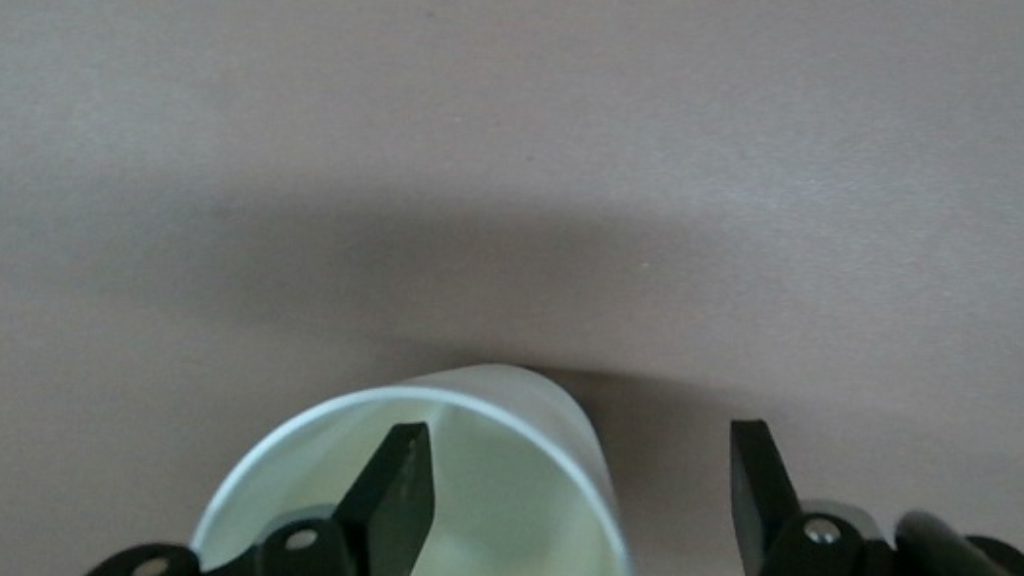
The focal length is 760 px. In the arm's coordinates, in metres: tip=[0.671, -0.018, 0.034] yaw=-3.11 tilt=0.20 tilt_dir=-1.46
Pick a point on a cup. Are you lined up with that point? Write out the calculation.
Cup: pixel (494, 508)
Where the gripper would land: (569, 439)
Offset right in the picture ≈ -0.022 m
Offset up in the picture ≈ -0.024 m
Picture right, in the arm's axes = (cos(yaw), sin(yaw)) = (cos(-3.11), sin(-3.11)) = (-1.000, -0.032)
Picture up, in the arm's axes = (-sin(yaw), cos(yaw)) = (0.032, -1.000)
Move = offset right · picture right + offset up · picture up = -0.022 · (-1.000, -0.032) + (-0.024) · (0.032, -1.000) = (0.021, 0.025) m
New position = tip + move = (0.671, -0.018) + (0.021, 0.025) = (0.692, 0.007) m
Length of the move = √(0.021² + 0.025²) = 0.033 m
Lined up (within 0.02 m)? 0.033 ≥ 0.02, so no
